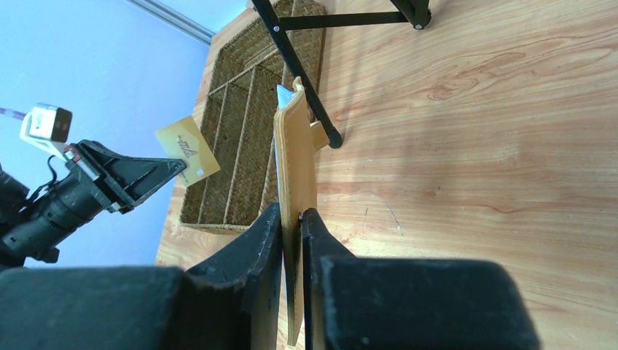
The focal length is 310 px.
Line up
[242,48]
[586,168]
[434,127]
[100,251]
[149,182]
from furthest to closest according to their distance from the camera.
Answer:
1. [100,251]
2. [242,48]
3. [149,182]
4. [434,127]
5. [586,168]

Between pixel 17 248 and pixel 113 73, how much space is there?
1.819ft

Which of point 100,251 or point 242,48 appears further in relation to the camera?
point 100,251

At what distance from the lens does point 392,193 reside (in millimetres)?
308

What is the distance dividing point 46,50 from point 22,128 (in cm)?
47.2

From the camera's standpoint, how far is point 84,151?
0.374m

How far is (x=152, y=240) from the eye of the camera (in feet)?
2.667

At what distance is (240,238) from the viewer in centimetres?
10.3

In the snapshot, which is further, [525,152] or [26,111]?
[26,111]

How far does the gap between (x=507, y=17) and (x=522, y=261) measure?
20.3 centimetres

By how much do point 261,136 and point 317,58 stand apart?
13.8 cm

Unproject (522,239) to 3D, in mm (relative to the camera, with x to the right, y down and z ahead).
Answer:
(152, 47, 218)

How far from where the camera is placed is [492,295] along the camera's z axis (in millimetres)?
31

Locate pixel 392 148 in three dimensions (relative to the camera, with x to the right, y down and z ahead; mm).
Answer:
(89, -26, 322)

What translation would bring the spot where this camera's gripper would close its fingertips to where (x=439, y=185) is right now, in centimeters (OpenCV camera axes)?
(12.4, -0.7, 12.5)

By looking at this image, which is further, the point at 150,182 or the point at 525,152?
the point at 150,182

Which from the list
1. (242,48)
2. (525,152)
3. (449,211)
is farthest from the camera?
(242,48)

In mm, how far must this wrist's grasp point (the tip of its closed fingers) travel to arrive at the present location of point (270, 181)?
222

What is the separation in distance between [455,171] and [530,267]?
3.51 inches

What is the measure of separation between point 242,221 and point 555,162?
1.141 ft

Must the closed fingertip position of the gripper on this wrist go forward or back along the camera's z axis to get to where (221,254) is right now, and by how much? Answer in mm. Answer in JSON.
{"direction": "back", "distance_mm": 59}

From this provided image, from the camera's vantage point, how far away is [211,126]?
1.950ft

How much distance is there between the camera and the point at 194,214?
0.550 meters

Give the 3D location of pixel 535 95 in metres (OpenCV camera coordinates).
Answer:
(0.175, -0.059, 0.236)

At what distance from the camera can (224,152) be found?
51.8 centimetres

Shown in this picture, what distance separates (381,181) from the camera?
0.322m

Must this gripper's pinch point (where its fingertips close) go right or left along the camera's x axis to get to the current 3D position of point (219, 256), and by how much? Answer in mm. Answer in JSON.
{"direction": "left", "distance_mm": 18}
